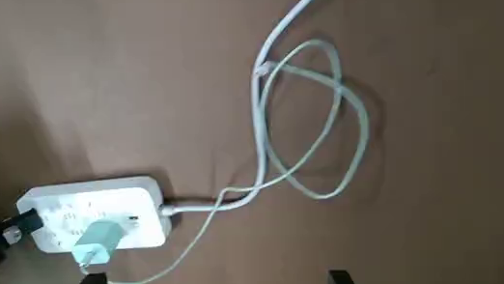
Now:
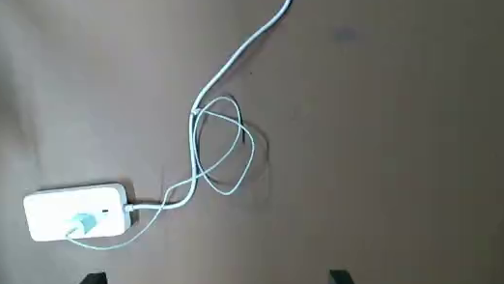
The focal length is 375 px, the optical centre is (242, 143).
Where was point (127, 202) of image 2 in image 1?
[164, 201]
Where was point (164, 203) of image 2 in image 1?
[219, 202]
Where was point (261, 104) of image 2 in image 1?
[376, 51]
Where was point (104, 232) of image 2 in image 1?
[137, 243]
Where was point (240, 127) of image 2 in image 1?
[339, 91]
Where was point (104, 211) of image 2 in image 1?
[133, 218]
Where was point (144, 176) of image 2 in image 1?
[185, 165]
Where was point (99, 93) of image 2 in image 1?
[100, 42]
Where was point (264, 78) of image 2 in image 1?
[386, 4]
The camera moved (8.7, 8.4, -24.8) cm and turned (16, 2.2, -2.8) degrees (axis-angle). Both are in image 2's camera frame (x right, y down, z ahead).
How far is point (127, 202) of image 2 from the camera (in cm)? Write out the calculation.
Same point in image 1: (164, 201)
Lens distortion: small
Without the rotation = (164, 201) rotated by (-16, -2.2, 2.8) degrees = (135, 312)
Shift in y = 312 - 202 = 110 px
Pixels from centre = 312 - 143 = 169 px
Depth = (focal length * move down - pixels from centre * move ahead) / shift = (375 * 8.4 - 169 * (-24.8)) / 110 = (3150 - (-4191.2)) / 110 = 7341.2 / 110 = 66.7 cm
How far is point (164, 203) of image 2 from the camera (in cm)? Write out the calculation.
Same point in image 1: (219, 202)
Lens distortion: small
Without the rotation = (219, 202) rotated by (-16, -2.2, 2.8) degrees = (196, 316)
Shift in y = 316 - 203 = 113 px
Pixels from centre = 316 - 143 = 173 px
Depth = (focal length * move down - pixels from centre * move ahead) / shift = (375 * 8.4 - 173 * (-24.8)) / 113 = (3150 - (-4290.4)) / 113 = 7440.4 / 113 = 65.8 cm
